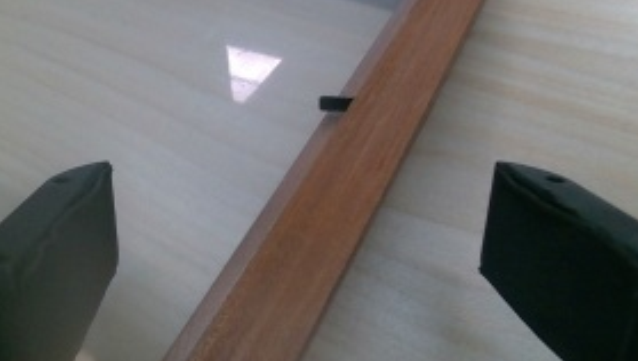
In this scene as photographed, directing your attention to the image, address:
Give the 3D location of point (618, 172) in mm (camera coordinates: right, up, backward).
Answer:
(82, 2, -148)

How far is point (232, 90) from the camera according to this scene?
0.169 meters

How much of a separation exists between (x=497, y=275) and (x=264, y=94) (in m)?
0.098

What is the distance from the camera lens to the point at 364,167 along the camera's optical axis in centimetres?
11.0

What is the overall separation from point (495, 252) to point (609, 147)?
0.249 feet

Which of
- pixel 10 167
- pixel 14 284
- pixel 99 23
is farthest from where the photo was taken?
pixel 99 23

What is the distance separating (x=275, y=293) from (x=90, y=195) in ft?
0.124

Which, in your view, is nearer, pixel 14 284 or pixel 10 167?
pixel 14 284

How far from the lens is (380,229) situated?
0.144m

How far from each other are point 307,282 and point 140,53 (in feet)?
0.413

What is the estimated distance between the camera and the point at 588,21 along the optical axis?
0.564 ft

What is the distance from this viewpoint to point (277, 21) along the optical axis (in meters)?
0.181

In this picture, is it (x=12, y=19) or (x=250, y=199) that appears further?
(x=12, y=19)

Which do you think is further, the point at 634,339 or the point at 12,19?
the point at 12,19

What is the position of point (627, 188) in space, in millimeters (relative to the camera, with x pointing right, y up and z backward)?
(83, -2, -146)

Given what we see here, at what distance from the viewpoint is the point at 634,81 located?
0.529 feet

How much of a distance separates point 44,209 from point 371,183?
0.063 meters

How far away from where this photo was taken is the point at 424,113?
0.400 ft

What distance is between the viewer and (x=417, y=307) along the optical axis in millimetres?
135

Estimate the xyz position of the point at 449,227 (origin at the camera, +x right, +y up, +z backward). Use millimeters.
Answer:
(35, -13, -144)

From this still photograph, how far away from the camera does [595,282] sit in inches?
3.02

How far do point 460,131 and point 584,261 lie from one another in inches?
3.26

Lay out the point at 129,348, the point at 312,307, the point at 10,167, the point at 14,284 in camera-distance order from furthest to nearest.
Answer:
the point at 10,167 > the point at 129,348 > the point at 312,307 > the point at 14,284
